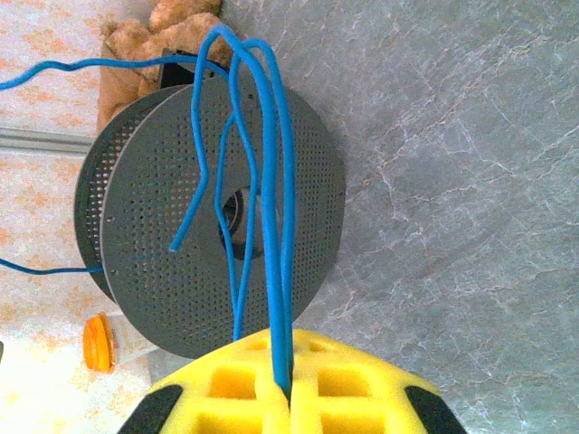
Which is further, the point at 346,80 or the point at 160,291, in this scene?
the point at 346,80

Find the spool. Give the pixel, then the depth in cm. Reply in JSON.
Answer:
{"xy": [155, 271], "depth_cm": 21.6}

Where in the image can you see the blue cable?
(269, 180)

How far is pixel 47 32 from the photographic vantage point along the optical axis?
48.6 cm

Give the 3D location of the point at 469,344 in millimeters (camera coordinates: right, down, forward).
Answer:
(123, 90, 243)

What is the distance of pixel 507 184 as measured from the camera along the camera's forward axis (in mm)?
223

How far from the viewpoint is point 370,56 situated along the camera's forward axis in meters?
0.294

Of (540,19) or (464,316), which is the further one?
(464,316)

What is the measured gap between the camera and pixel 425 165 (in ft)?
0.862

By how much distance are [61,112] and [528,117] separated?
753 millimetres

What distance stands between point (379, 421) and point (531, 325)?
0.683 feet

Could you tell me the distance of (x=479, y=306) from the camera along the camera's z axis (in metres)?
0.237

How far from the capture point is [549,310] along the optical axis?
0.685 ft

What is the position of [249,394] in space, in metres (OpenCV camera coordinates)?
(-0.009, 0.037, 0.072)

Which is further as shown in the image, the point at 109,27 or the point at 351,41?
the point at 109,27

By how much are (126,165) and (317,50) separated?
0.226m

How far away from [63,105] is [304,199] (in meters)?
0.596

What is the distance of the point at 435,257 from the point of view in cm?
25.9

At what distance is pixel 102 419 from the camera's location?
0.676 m
